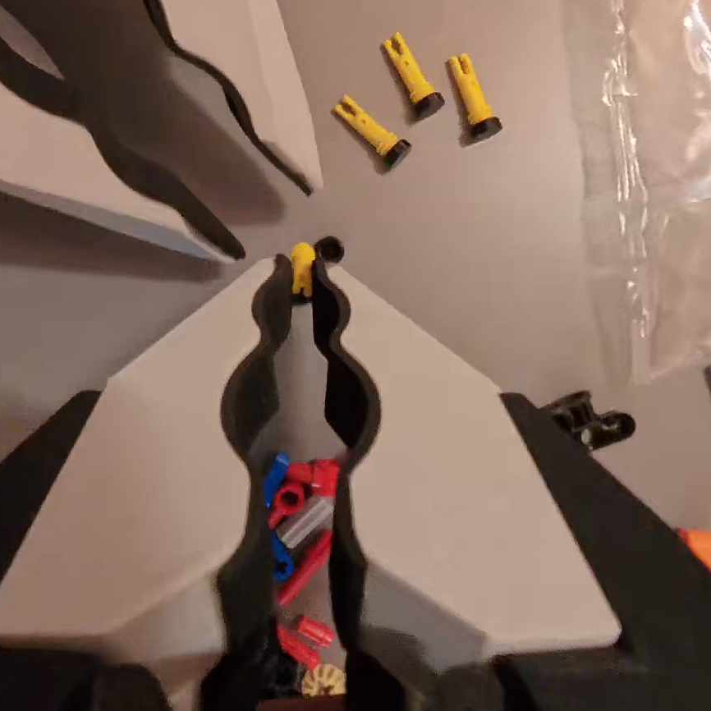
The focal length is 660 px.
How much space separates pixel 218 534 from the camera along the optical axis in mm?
73

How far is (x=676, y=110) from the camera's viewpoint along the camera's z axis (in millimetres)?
175

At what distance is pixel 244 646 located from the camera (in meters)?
0.181

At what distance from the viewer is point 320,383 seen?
0.180 m

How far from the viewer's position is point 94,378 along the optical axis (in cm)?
17.6

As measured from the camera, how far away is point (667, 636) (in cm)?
6.8

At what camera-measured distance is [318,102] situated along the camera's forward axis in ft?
0.559

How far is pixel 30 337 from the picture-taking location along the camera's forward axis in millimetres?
173
